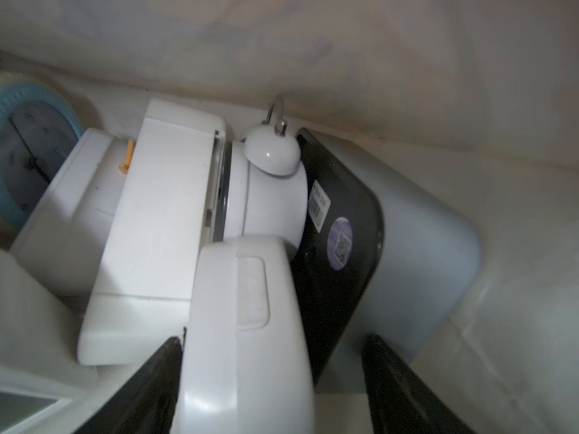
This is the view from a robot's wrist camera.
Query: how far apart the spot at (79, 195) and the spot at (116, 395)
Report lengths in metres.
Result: Approximately 0.089m.
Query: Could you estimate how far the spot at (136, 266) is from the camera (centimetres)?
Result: The camera is 9.5cm from the spot at (136, 266).
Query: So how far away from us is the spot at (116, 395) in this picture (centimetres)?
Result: It's about 6.4cm away.
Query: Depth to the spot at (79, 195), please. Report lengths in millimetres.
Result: The depth is 110mm.
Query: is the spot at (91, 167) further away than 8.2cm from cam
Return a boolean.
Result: true
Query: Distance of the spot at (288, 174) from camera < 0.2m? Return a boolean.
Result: true
